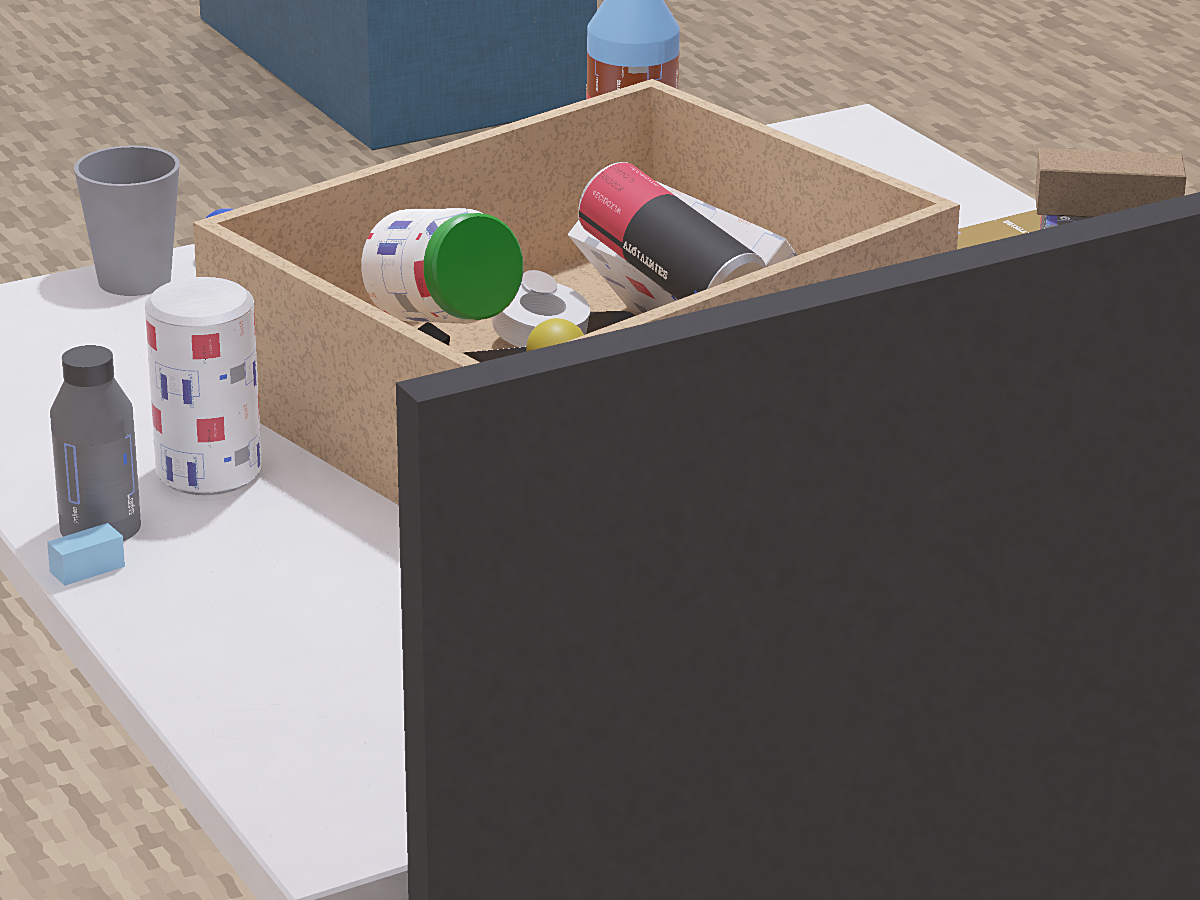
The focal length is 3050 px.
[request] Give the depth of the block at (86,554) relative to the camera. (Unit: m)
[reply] 1.79 metres
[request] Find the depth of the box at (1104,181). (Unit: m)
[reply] 1.79 metres
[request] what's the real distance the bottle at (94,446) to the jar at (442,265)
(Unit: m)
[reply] 0.26 metres
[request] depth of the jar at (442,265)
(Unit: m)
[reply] 1.91 metres
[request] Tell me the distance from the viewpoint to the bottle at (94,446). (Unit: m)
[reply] 1.80 metres
